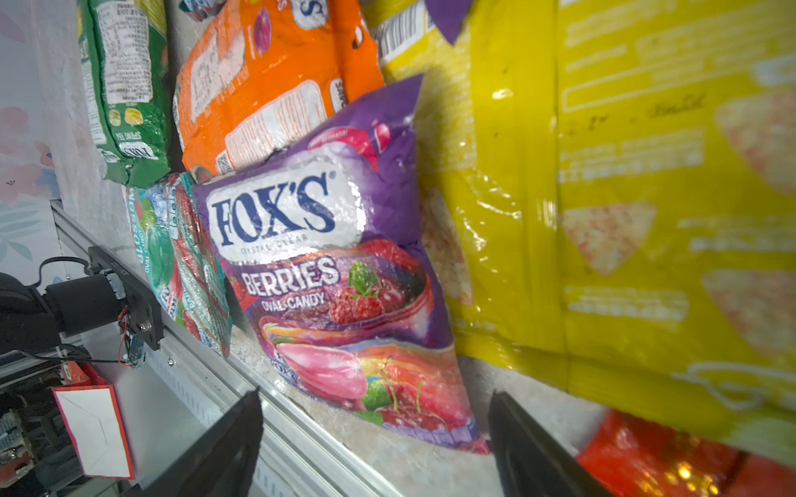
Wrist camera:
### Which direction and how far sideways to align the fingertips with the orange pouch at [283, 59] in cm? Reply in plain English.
3.9 centimetres left to line up with the orange pouch at [283, 59].

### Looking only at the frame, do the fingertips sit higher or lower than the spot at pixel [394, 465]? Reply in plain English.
In the frame, the fingertips appear higher than the spot at pixel [394, 465].

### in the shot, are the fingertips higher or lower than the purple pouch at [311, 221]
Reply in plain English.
The fingertips are lower in the shot.

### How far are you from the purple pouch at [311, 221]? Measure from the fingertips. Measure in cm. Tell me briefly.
About 6.5 centimetres.

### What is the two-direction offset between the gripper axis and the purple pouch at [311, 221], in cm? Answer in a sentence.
To line the gripper up with the purple pouch at [311, 221] in its own frame, it should move 2.3 centimetres left and 5.0 centimetres up.

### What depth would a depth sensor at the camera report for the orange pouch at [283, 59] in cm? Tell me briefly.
Around 12.2 centimetres.

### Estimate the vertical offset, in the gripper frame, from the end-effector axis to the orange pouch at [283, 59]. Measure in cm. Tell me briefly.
Just 10.2 centimetres up.

